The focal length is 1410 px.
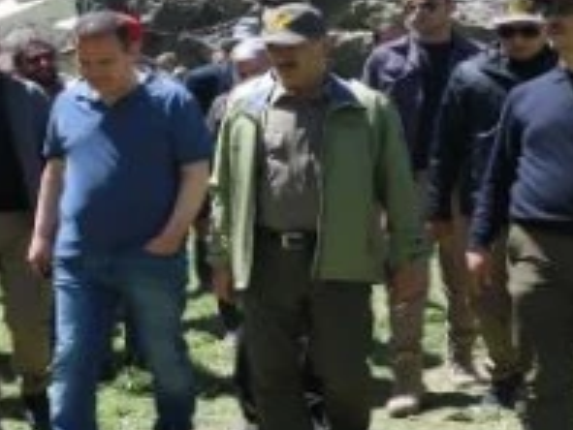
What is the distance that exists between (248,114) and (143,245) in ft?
3.26

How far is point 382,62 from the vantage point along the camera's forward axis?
10881mm

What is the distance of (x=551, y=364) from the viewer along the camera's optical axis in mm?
7421

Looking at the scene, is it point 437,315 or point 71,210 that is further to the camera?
point 437,315

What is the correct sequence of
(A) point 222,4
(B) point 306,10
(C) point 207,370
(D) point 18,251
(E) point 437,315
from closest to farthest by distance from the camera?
(B) point 306,10 → (D) point 18,251 → (C) point 207,370 → (E) point 437,315 → (A) point 222,4

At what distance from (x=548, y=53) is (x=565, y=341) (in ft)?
8.14

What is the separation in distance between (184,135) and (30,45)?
11.7 feet

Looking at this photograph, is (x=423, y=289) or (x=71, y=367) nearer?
(x=71, y=367)

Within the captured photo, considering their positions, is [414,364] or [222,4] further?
[222,4]

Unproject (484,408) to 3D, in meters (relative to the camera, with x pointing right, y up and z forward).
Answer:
(1.35, -1.33, 10.13)

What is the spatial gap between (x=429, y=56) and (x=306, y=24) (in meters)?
3.01

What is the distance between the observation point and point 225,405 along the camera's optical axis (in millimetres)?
10965

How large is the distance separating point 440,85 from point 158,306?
3226 millimetres

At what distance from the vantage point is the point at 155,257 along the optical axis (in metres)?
8.28

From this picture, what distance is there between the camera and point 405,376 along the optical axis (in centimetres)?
1034

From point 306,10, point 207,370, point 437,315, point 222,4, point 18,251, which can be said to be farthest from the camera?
point 222,4

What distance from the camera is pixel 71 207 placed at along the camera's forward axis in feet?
27.4

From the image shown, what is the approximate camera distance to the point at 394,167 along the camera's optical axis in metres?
7.93

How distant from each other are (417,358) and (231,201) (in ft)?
9.19

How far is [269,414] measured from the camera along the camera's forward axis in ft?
26.5

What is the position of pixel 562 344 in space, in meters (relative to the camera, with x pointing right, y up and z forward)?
(1.39, -0.65, 7.43)

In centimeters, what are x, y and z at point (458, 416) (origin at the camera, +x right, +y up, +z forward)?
(118, -140, 1014)

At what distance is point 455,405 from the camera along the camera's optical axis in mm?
10479
